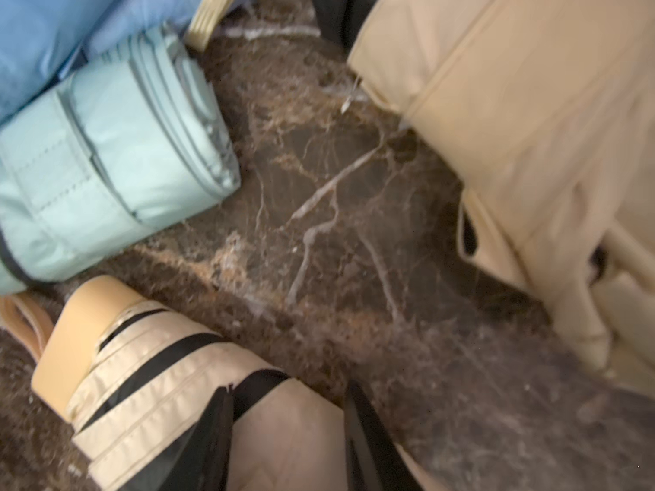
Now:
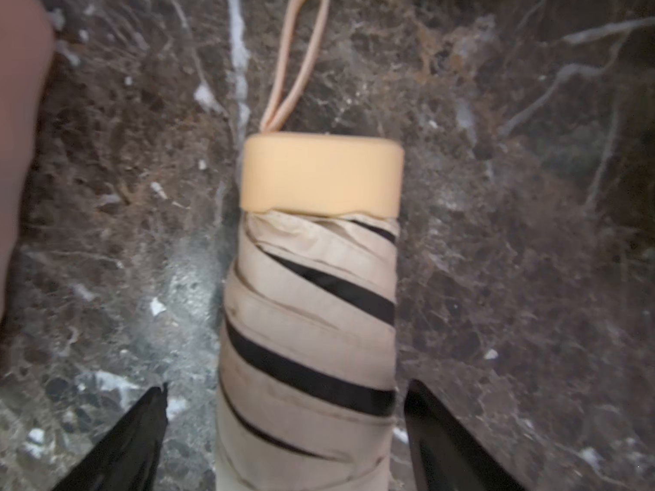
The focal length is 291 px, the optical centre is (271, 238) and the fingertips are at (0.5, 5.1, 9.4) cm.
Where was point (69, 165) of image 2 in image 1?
[13, 478]
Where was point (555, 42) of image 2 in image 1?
[288, 222]
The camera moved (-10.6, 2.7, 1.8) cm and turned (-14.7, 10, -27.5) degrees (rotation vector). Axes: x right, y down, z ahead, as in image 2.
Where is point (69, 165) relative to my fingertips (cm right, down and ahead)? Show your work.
Same point in image 1: (13, 478)
Lens distortion: small
Corrected for the turn = (13, 478) rotated by (14.7, -10, 27.5) degrees = (-131, 250)
Shift in x = -131 − 69 = -200 px
Pixels from centre = -131 − 271 = -402 px
Depth = (focal length × move right − pixels from centre × move ahead) ÷ shift = (291 × (-10.6) − (-402) × 1.8) ÷ (-200) = (-3084.6 − (-723.6)) ÷ (-200) = -2361 ÷ (-200) = 11.8 cm
Right of the camera ≈ -8.2 cm
Down from the camera ≈ -2.8 cm
From the fingertips = (right, down, depth) − fingertips = (-8.2, -2.8, 11.8) − (0.5, 5.1, 9.4) = (-8.7, -7.9, 2.4) cm
Between the fingers? no
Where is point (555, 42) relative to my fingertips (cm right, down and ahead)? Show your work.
Same point in image 1: (288, 222)
Lens distortion: small
Corrected for the turn = (288, 222) rotated by (14.7, -10, 27.5) degrees = (262, 145)
Shift in x = 262 − 555 = -293 px
Pixels from centre = 262 − 271 = -9 px
Depth = (focal length × move right − pixels from centre × move ahead) ÷ shift = (291 × (-10.6) − (-9) × 1.8) ÷ (-293) = (-3084.6 − (-16.2)) ÷ (-293) = -3068.4 ÷ (-293) = 10.5 cm
Right of the camera ≈ 10.3 cm
Down from the camera ≈ -6.7 cm
From the fingertips = (right, down, depth) − fingertips = (10.3, -6.7, 10.5) − (0.5, 5.1, 9.4) = (9.8, -11.8, 1.1) cm
Between the fingers? no
